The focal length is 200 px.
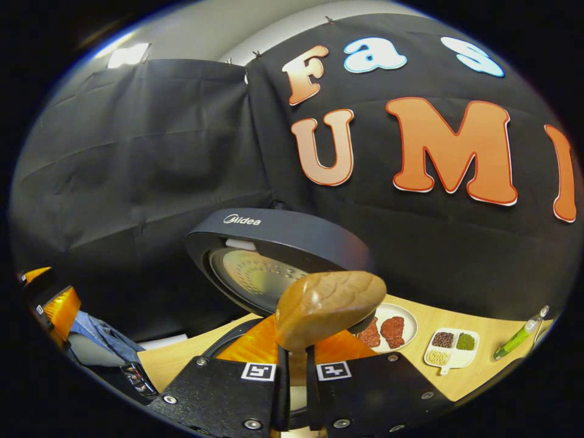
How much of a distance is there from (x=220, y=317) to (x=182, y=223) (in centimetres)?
67.2

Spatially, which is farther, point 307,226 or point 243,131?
point 243,131

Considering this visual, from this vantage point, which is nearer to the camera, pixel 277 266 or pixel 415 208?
pixel 277 266

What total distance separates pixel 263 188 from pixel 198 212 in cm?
39.4

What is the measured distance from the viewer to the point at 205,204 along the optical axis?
0.90 metres

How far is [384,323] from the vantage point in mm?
403

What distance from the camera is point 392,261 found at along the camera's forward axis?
1.847ft

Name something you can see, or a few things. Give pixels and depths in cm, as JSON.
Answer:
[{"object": "rice cooker", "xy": [267, 256], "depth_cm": 13.3}]

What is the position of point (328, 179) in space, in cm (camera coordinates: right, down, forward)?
(13.3, -16.2, 68.6)

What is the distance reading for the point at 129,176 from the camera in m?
0.60

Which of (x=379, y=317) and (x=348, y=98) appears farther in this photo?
(x=348, y=98)

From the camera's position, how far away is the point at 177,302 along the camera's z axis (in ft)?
2.51

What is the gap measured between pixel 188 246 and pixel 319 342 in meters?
0.16

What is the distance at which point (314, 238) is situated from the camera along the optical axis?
0.12m

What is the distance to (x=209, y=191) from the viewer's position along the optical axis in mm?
931

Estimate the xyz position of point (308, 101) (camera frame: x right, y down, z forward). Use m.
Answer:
(0.065, -0.526, 0.639)

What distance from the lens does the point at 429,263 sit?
0.47 m

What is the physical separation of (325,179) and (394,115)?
363 millimetres
